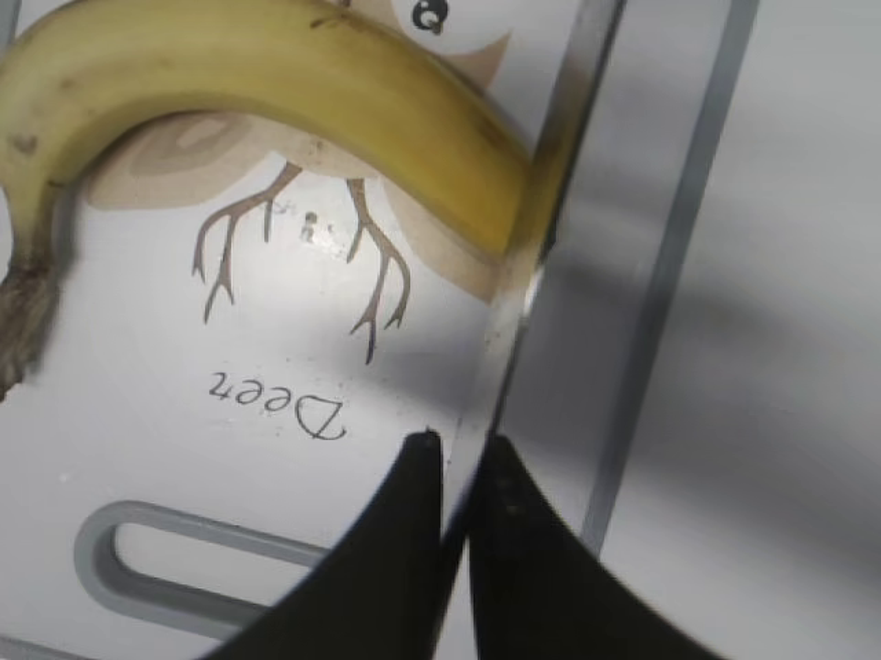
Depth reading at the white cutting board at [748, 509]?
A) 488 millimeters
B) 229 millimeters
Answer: B
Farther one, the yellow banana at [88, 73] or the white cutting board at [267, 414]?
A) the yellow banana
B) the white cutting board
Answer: B
